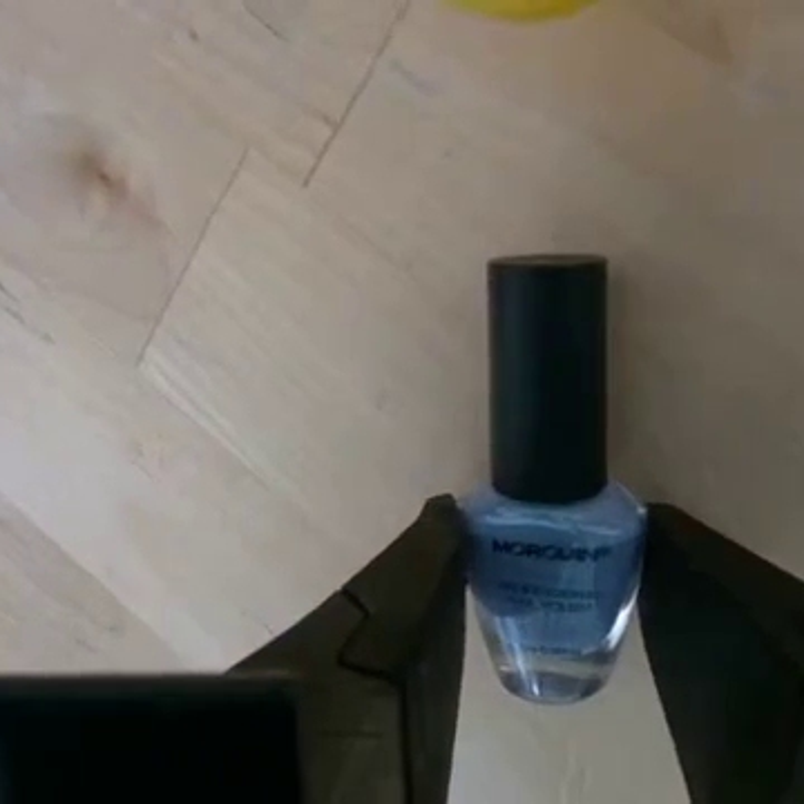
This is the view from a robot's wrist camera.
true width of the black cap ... 1.3 cm
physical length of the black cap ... 2.8 cm
